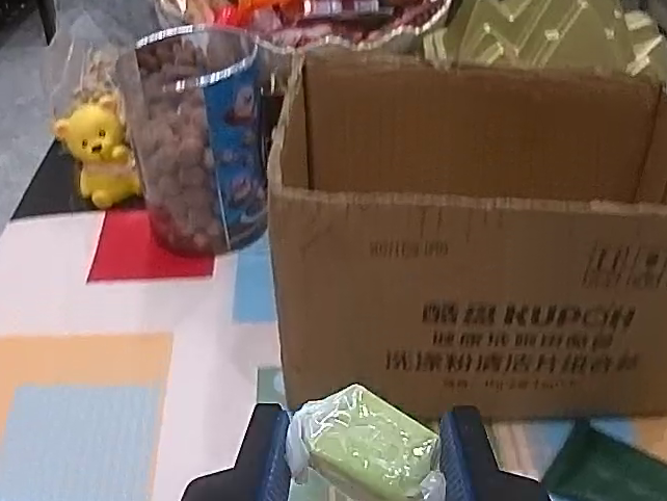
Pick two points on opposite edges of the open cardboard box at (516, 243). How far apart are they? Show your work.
Physical span: about 20.7 cm
Edge pixels: (502, 422), (530, 68)
Span in pixels = sqrt((530 - 502)^2 + (422 - 68)^2) = 355 px
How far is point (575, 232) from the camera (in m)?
0.255
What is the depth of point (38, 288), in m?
0.430
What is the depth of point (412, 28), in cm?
49.3
